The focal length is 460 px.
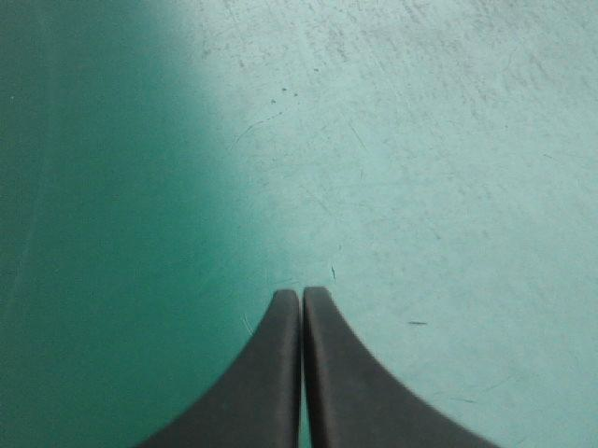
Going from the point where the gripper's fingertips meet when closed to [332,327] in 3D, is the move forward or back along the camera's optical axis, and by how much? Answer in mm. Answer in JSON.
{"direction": "back", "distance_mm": 26}

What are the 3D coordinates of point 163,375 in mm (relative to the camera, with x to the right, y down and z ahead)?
(-68, 89, 238)

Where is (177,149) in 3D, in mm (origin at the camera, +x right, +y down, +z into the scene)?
(-81, -35, 318)

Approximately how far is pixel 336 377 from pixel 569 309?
0.208 m

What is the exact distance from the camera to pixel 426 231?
0.874ft

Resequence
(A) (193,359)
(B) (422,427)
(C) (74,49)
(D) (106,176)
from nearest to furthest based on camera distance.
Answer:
(B) (422,427) < (A) (193,359) < (D) (106,176) < (C) (74,49)

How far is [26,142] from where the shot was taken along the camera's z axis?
1.102 feet

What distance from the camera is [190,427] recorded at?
6.3 centimetres

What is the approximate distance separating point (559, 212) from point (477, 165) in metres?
0.052

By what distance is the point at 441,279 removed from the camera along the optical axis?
250mm

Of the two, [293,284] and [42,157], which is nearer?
[293,284]

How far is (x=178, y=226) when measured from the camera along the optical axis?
0.285 meters

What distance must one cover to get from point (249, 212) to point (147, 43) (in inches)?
7.59

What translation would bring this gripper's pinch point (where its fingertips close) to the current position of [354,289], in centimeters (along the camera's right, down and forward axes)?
(3.1, 1.7, 13.2)

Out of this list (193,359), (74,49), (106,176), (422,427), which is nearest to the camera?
(422,427)

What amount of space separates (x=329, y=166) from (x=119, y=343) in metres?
0.160

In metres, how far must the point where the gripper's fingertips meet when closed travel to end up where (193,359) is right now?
0.141

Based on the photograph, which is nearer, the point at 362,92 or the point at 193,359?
the point at 193,359

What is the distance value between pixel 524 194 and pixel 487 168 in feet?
0.086

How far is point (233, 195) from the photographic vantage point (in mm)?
293

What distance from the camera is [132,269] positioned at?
0.272 m

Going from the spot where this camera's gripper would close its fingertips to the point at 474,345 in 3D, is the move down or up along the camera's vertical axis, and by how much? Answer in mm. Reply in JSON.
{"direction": "down", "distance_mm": 40}

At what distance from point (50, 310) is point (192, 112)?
0.159 meters

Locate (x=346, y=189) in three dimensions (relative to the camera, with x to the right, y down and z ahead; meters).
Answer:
(0.032, -0.007, 0.287)

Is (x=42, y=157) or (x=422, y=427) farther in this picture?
(x=42, y=157)

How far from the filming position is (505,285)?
24.5 cm

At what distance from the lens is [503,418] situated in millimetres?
213
